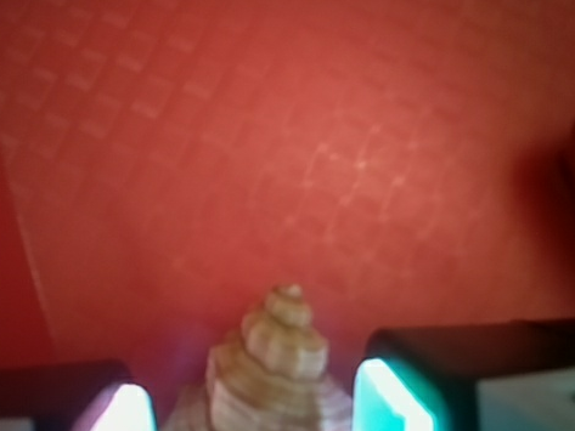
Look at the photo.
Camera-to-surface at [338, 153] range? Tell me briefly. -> 95 mm, roughly.
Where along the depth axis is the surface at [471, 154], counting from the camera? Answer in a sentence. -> The surface at [471, 154] sits about 100 mm away.
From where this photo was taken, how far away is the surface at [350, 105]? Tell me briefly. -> 97 mm.
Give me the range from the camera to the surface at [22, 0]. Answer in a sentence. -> It's about 89 mm away.
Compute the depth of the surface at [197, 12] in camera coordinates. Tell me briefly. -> Depth: 95 mm.
